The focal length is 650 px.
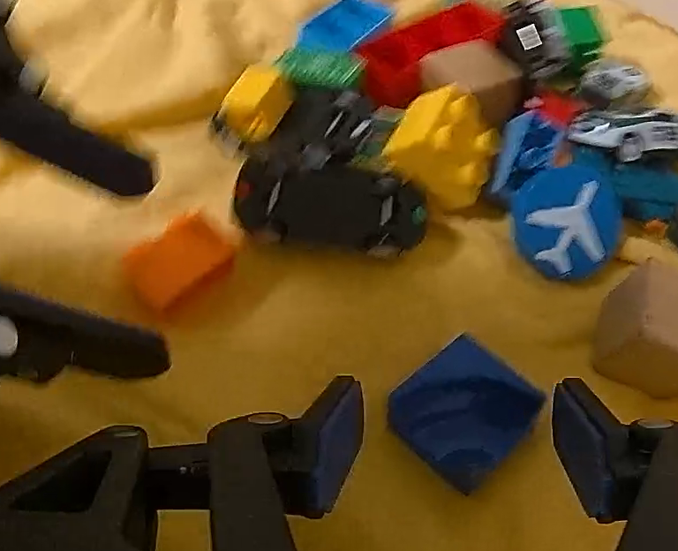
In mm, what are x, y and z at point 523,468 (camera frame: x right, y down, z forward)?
(50, 54, 173)

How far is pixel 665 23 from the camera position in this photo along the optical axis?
1.005 ft

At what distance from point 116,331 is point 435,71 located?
154mm

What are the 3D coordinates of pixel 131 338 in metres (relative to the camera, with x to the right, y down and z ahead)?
(-0.049, 0.015, 0.149)

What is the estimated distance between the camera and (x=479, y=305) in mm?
206

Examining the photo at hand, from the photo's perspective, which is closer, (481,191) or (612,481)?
(612,481)

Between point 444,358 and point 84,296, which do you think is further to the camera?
point 84,296

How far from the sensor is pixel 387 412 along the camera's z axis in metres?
0.182

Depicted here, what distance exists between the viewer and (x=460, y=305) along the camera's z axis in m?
0.206

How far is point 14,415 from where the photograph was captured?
17.1 centimetres

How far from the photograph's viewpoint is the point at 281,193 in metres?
0.215

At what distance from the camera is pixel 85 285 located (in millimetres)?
202

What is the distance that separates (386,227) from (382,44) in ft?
0.292

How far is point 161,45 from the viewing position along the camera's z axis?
0.890 ft

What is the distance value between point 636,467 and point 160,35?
0.261 metres

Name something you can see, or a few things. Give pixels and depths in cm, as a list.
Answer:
- dark blue block [465, 411]: 17.3 cm

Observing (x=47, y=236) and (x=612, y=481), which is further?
(x=47, y=236)

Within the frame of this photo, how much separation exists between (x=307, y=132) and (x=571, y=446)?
0.146 metres
